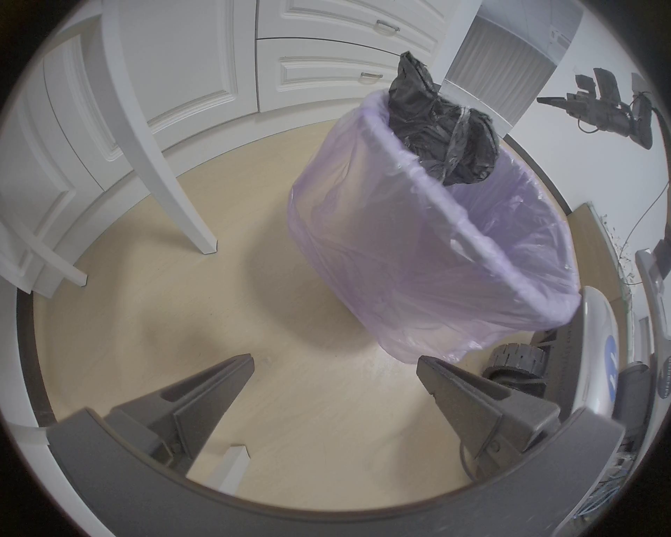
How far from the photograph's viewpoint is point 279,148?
0.412 m

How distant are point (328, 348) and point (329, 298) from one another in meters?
0.076

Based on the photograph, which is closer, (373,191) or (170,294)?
(373,191)

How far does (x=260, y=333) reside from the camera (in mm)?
245

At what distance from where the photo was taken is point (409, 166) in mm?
65

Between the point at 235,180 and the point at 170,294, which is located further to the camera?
the point at 235,180

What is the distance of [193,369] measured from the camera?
0.203 metres

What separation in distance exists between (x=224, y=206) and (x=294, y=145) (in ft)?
0.856

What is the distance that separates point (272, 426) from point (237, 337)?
0.453 feet

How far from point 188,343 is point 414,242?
12.53 inches

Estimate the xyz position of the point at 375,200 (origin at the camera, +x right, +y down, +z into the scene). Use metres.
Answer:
(0.019, -0.033, 0.082)

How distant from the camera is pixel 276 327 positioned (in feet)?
0.829

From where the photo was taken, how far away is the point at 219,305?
24.9cm

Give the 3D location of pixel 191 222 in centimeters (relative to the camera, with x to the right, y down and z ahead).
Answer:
(-19.4, -6.3, 20.1)

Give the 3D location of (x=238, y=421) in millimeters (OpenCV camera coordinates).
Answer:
(-136, 214, 189)

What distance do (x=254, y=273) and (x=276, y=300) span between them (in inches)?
2.33

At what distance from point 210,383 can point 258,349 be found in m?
0.201

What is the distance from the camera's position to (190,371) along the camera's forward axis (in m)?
0.201

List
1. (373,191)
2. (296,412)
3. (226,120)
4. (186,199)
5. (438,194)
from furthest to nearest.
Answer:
1. (226,120)
2. (296,412)
3. (186,199)
4. (373,191)
5. (438,194)

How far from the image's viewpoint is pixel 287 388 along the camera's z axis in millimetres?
221

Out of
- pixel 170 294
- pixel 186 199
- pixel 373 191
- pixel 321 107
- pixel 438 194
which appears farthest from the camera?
pixel 321 107

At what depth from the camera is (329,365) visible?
0.244 m

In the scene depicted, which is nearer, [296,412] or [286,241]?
[296,412]
